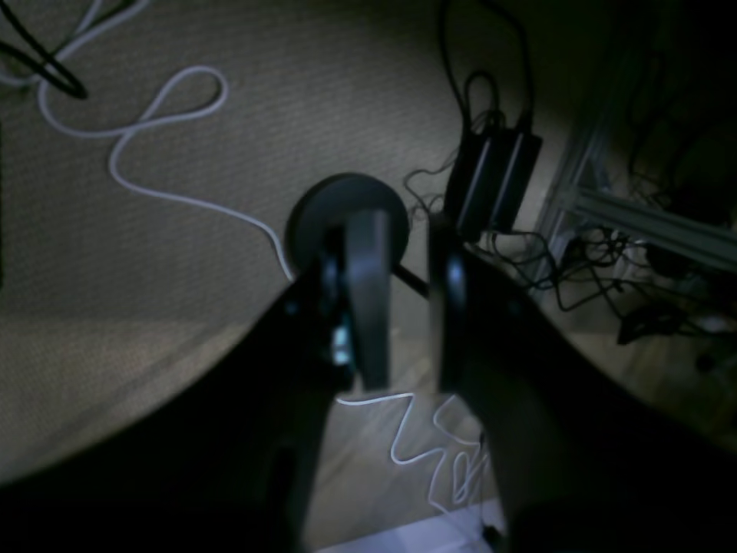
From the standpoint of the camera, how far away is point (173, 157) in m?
0.347

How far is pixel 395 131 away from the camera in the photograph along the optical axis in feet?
1.393

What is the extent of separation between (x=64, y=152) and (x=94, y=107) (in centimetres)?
3.9

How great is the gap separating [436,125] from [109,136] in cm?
29.3

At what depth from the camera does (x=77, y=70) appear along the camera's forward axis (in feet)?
0.985

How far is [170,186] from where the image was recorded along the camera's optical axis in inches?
13.94

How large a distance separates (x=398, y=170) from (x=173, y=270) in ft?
0.772

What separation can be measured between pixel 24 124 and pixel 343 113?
23.2 centimetres

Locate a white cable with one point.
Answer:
(183, 117)

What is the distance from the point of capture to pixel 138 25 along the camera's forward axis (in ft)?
0.997

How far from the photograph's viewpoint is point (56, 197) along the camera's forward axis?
1.064 feet

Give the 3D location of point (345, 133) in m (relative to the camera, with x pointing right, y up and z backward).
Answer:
(-0.021, 0.135, -0.401)

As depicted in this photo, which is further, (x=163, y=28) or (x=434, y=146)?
(x=434, y=146)

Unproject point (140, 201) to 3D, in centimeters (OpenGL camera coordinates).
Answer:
(-17.8, 5.9, -35.0)

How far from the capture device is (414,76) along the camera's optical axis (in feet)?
1.350

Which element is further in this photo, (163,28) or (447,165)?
(447,165)

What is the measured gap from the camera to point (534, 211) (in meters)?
0.551
